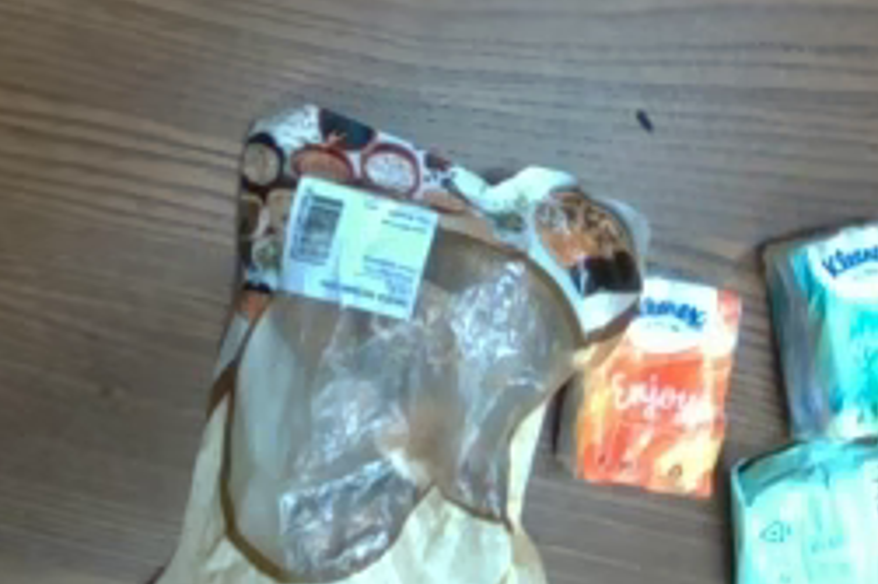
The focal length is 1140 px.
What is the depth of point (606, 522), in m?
0.422
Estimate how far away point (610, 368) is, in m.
0.396
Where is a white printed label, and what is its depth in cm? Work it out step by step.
Position in the image: (355, 236)
Edge pixels: (289, 232), (421, 265)
Size in pixels = sqrt((421 - 289)^2 + (265 - 232)^2) = 136 px
Real size: about 4.6 cm
Depth = focal length * real size / size in pixels = 1140 * 4.6 / 136 = 38.6 cm
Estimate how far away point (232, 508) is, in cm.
38.6
